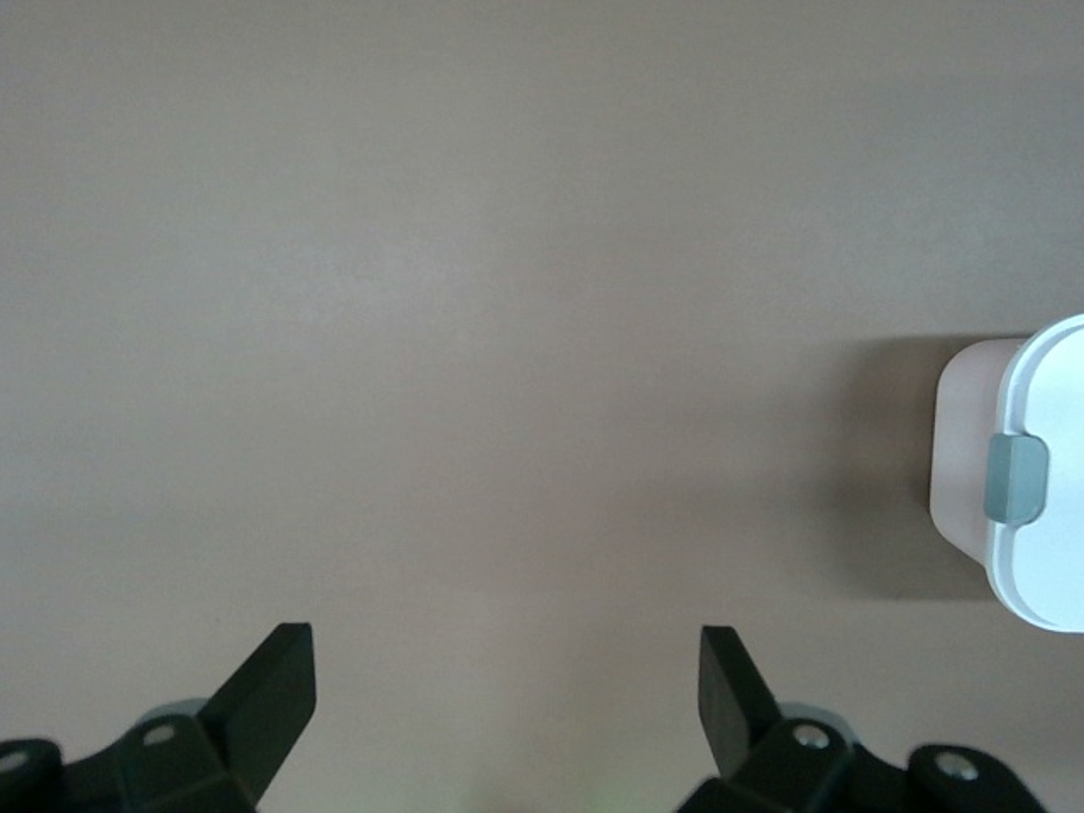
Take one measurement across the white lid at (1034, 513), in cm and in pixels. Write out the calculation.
Actual size: about 21.2 cm
Edges: (1034, 337), (1034, 622)
Apparent size = 622 - 337 = 285 px
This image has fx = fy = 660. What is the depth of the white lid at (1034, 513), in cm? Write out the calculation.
Distance = focal length * actual size / apparent size = 660 * 21.2 / 285 = 49.1 cm
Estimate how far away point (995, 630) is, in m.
0.647
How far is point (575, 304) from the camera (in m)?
0.618
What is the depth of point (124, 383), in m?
0.639
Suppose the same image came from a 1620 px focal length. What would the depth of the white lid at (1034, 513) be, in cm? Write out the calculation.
Distance = focal length * actual size / apparent size = 1620 * 21.2 / 285 = 120.5 cm
